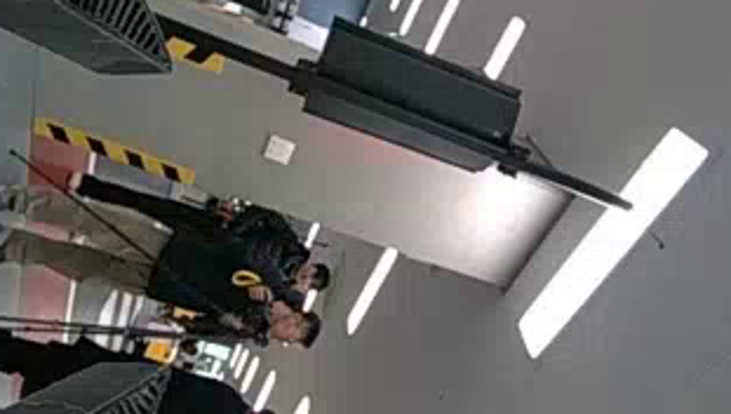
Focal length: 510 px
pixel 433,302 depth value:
3843 millimetres
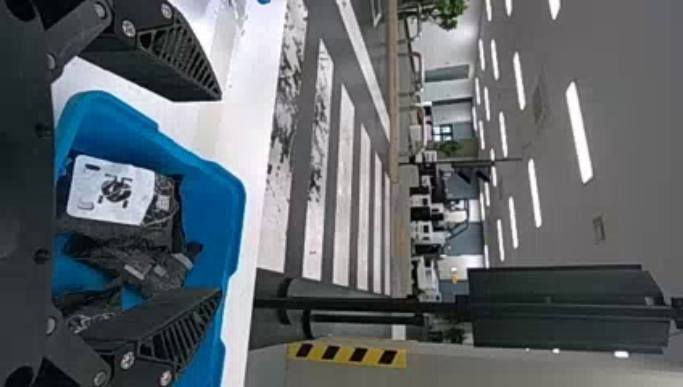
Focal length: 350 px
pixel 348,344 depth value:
2394 millimetres
